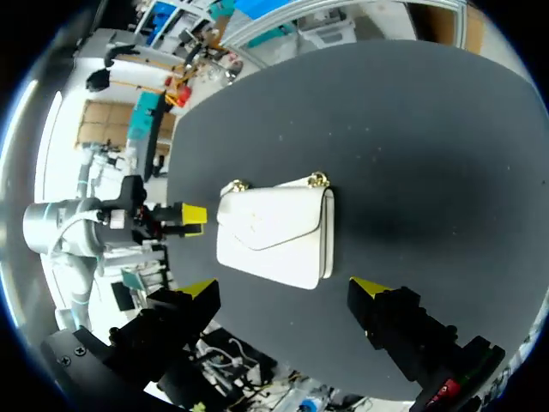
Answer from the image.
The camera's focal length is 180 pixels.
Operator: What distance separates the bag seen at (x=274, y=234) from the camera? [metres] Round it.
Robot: From the viewpoint of this photo, the bag seen at (x=274, y=234) is 0.25 metres away.
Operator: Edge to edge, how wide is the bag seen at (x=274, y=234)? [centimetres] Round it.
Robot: The breadth of the bag seen at (x=274, y=234) is about 14 centimetres.
